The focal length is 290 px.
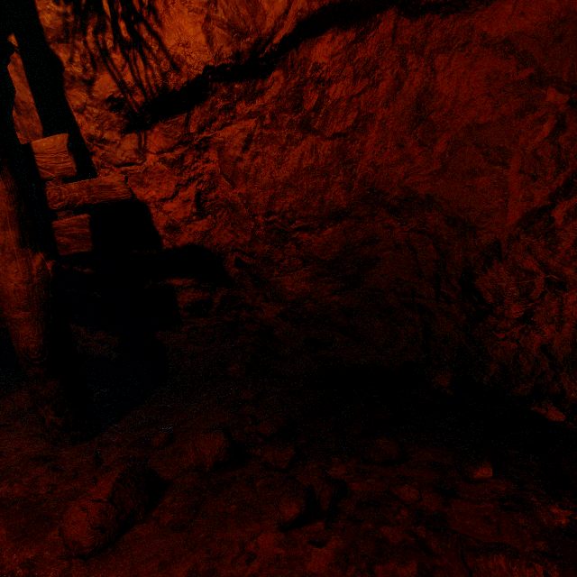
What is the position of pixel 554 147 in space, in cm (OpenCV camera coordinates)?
(160, -85, 173)

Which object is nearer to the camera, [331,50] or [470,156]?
[331,50]

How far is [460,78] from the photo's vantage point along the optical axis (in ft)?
5.75

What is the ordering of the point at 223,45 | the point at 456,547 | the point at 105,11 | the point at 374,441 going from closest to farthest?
1. the point at 456,547
2. the point at 374,441
3. the point at 223,45
4. the point at 105,11

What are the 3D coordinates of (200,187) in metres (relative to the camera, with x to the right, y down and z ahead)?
(-0.68, -0.77, 2.22)

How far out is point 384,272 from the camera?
2.33 m

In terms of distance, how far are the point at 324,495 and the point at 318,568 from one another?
27cm

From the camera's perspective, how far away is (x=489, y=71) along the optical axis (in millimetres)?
1710

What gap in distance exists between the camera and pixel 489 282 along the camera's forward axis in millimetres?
2004

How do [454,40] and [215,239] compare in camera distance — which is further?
[215,239]

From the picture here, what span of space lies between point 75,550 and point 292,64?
2743 mm

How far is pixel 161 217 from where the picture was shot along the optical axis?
2.37 metres

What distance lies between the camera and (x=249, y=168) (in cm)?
204

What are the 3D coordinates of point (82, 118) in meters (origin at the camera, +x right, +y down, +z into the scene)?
(-1.53, -1.26, 2.14)

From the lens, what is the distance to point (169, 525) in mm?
1421

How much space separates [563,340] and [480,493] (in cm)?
127

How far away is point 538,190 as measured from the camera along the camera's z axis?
181 centimetres

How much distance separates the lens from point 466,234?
6.59 feet

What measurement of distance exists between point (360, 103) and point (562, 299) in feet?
5.91

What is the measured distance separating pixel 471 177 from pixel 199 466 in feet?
8.19

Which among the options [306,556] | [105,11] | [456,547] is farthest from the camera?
[105,11]

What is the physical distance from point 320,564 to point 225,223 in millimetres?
2148
